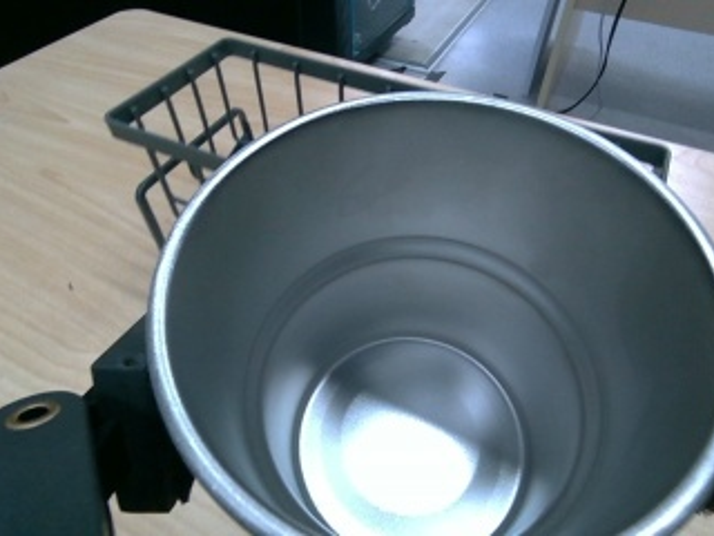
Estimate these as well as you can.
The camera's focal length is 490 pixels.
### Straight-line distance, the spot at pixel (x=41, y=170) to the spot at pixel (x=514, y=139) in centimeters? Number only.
38.7

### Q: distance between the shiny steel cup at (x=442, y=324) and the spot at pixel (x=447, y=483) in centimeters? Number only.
3.2

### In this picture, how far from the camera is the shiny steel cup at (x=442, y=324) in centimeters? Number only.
10.2

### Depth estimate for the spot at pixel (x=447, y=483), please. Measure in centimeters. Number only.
9.6

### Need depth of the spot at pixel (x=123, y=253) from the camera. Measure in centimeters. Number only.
30.6

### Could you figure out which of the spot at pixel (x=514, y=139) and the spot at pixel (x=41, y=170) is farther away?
spot at pixel (x=41, y=170)

